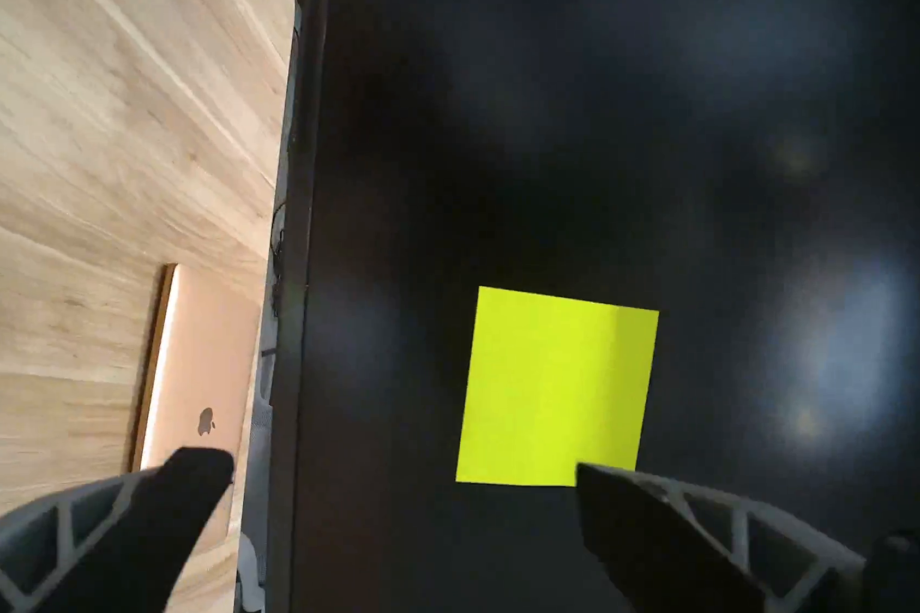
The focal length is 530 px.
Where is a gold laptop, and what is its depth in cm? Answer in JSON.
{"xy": [201, 393], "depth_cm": 55.6}
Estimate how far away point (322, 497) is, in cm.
24.7
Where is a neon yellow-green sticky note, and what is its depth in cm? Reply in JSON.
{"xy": [557, 388], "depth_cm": 21.2}
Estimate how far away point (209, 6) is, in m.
0.52
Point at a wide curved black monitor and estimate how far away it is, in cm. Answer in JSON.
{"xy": [690, 95], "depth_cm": 20.6}
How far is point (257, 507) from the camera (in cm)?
101.3
